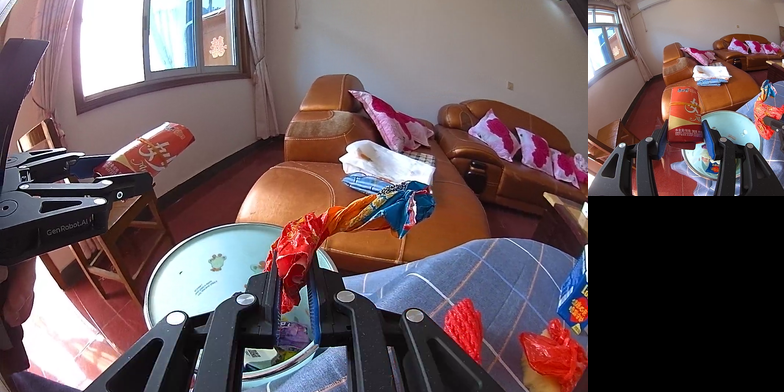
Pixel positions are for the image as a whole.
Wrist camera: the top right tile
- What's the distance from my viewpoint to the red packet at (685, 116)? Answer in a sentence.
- The depth of the red packet at (685, 116) is 11.1 cm.
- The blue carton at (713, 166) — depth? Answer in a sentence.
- Seen from the camera, the blue carton at (713, 166) lies at a depth of 26.0 cm.
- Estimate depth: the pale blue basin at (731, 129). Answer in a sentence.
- The camera's distance to the pale blue basin at (731, 129) comes out to 30.4 cm.
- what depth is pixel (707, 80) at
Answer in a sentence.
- Pixel (707, 80) is at a depth of 82.0 cm.
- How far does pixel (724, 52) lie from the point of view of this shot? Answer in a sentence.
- Relative to the camera, pixel (724, 52) sits at a depth of 160.2 cm.
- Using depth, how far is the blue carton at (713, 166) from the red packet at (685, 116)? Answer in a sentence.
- Going straight from the blue carton at (713, 166) to the red packet at (685, 116) covers 29.1 cm.
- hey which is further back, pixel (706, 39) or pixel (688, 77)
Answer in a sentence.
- Between pixel (688, 77) and pixel (706, 39), the one that lies farther from the camera is pixel (706, 39).
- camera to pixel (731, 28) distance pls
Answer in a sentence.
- As far as I can tell, pixel (731, 28) is 182.2 cm from the camera.
